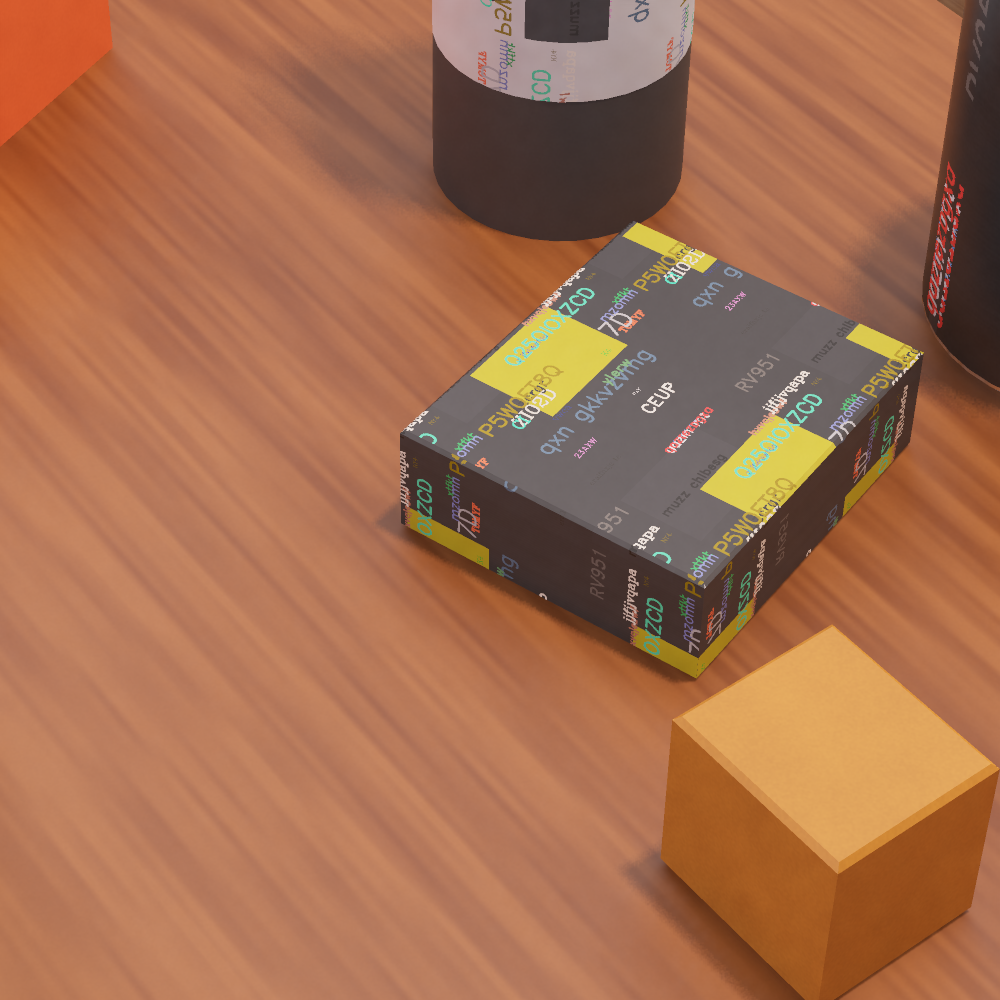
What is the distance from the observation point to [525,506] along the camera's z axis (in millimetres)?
575

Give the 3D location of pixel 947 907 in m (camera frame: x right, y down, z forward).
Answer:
(0.082, 0.074, 0.527)

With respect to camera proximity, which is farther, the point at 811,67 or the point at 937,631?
the point at 811,67

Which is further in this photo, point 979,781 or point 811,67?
point 811,67

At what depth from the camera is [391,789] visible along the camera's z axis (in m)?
0.554

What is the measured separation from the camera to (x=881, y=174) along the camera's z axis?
27.25 inches

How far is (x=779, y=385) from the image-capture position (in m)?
0.597

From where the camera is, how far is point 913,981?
1.718 feet

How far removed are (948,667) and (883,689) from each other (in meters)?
0.064

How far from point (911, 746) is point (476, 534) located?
0.118m

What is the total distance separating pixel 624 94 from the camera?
64.7cm

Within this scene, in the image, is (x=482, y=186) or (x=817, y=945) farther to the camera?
(x=482, y=186)

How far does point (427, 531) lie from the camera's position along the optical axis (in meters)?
0.600

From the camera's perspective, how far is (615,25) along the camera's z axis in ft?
2.074

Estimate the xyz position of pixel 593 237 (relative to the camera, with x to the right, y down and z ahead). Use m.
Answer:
(0.022, -0.061, 0.673)

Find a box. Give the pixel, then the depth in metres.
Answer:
(659, 444), 0.584 metres

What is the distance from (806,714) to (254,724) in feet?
0.377

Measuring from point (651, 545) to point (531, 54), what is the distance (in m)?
0.132
